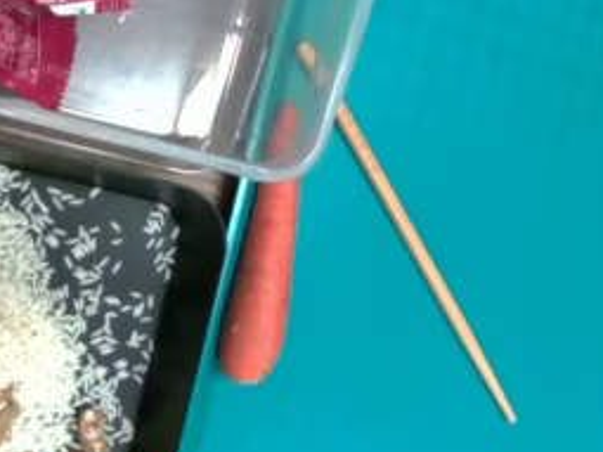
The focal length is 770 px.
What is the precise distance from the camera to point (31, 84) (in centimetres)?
28.6

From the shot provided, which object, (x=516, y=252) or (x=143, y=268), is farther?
(x=516, y=252)

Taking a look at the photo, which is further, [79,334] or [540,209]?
[540,209]

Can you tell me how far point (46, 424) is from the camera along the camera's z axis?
1.098 feet

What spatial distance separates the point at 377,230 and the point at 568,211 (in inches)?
4.75

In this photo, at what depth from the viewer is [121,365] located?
1.146ft

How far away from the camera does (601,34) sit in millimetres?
442

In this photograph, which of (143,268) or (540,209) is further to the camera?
(540,209)

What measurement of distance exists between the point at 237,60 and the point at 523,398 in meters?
0.252

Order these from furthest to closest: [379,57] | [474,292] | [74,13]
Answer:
[474,292] > [379,57] > [74,13]

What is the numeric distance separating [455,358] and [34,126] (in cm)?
25.0

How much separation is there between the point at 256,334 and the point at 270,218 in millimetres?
53

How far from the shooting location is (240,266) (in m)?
0.354

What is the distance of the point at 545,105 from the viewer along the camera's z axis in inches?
17.00

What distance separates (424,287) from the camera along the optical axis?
0.412 m

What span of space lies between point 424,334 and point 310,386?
69 millimetres

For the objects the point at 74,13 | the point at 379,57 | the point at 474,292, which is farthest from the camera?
the point at 474,292

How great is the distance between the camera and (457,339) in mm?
424

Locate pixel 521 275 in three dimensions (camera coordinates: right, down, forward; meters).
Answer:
(0.120, 0.028, 0.438)

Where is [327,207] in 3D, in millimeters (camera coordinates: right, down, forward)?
(12, -9, 385)

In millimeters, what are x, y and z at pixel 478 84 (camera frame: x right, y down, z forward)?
(90, -73, 413)

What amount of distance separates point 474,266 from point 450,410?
0.081 m

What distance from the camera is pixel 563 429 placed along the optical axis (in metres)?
0.463
